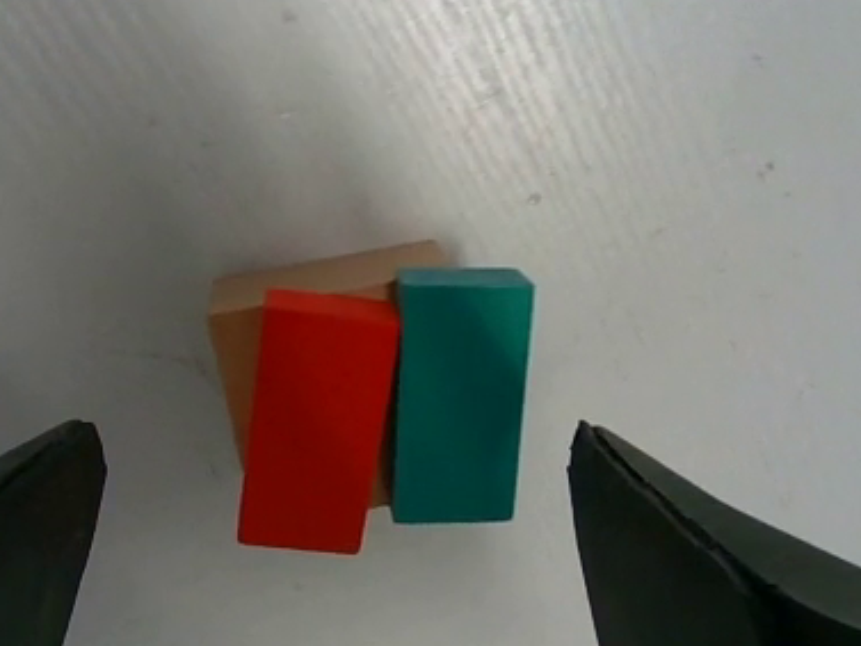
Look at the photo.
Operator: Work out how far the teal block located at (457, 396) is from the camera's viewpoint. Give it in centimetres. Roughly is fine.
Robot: about 17 cm
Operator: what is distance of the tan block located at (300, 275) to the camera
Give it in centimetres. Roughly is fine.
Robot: about 19 cm
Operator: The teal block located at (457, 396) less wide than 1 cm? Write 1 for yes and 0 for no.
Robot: 0
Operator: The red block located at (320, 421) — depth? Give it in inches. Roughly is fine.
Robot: about 7 in
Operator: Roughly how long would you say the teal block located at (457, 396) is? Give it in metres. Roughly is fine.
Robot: about 0.05 m
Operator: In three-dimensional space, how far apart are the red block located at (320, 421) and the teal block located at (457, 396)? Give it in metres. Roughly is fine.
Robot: about 0.03 m
